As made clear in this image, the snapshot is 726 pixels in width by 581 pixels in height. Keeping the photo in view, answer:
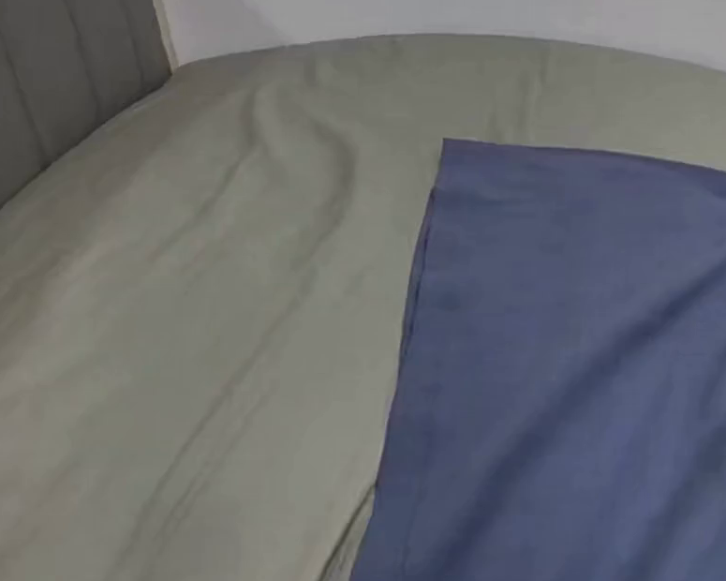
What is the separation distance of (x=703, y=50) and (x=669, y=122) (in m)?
0.587

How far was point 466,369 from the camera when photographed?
0.800 feet

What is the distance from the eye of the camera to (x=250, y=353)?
268 mm

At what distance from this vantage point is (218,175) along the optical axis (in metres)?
0.466

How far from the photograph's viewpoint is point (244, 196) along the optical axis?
16.59 inches

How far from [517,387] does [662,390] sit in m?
0.073

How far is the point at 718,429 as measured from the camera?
20.6 cm

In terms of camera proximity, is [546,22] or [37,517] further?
[546,22]

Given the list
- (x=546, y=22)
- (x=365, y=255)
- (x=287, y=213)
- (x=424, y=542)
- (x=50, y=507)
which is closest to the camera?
(x=424, y=542)

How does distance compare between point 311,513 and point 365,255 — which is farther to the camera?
point 365,255

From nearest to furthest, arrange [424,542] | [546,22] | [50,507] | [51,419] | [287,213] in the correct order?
[424,542] → [50,507] → [51,419] → [287,213] → [546,22]

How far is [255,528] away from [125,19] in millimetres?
936

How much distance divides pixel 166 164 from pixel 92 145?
220 mm

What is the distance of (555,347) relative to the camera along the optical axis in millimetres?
253

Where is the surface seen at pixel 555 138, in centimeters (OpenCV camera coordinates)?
(17.8, -15.3, 48.6)

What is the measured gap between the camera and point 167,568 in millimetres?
173

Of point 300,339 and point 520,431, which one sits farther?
point 300,339

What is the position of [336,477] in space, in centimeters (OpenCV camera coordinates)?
(-1.0, 7.4, 20.2)

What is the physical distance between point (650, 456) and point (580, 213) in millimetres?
212

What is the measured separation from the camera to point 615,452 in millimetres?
198

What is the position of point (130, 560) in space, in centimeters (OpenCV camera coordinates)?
(-9.3, 10.1, 17.7)

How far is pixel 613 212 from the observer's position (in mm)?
368

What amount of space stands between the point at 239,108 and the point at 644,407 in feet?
1.922
